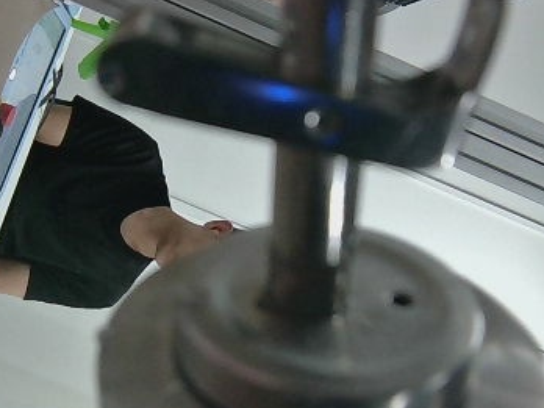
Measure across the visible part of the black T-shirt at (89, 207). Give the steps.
Real size ~ 44.7 cm
Opposite edges: (54, 302), (122, 119)
Size in the image = sqrt((122 - 54)**2 + (302 - 119)**2) = 195 px
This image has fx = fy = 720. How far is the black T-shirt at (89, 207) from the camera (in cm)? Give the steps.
Distance from the camera = focal length * real size / size in the image = 720 * 44.7 / 195 = 165.0 cm
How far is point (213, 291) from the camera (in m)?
0.15
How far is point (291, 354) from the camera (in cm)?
12.9
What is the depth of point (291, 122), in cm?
12.8
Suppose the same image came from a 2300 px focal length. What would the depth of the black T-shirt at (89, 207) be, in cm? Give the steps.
Distance from the camera = focal length * real size / size in the image = 2300 * 44.7 / 195 = 527.2 cm
